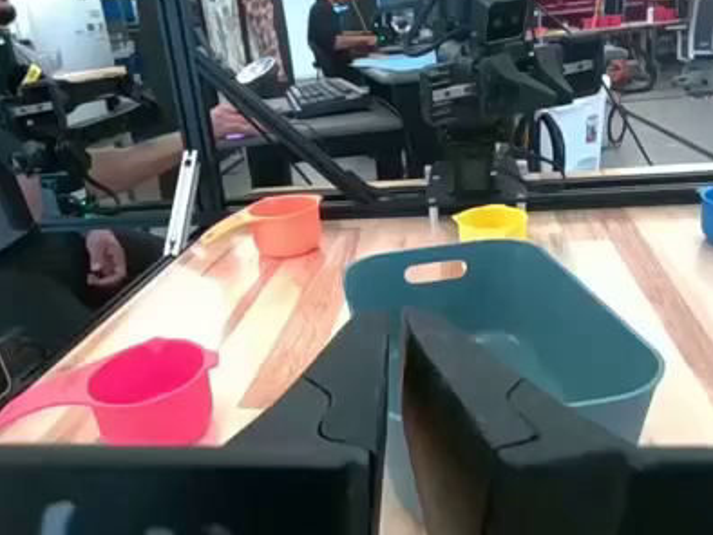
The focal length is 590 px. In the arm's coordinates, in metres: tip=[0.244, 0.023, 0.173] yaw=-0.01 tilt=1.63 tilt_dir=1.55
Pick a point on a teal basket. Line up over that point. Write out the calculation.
Teal basket: at (522, 306)
Going straight down, the gripper lands: below the image
Error right in the image ≈ 0.110 m
Error up in the image ≈ 0.303 m
Image right, in the arm's axes = (cos(yaw), sin(yaw)) = (cos(-0.01), sin(-0.01)) = (1.000, -0.010)
Image up, in the arm's axes = (-sin(yaw), cos(yaw)) = (0.010, 1.000)
Move = error right × image right + error up × image up = 0.110 × (1.000, -0.010) + 0.303 × (0.010, 1.000) = (0.113, 0.302) m
Target = tip + move = (0.244, 0.023) + (0.113, 0.302) = (0.357, 0.325) m
Distance to move = √(0.113² + 0.302²) = 0.322 m
Lined up to begin with (within 0.02 m)? 0.322 ≥ 0.02, so no
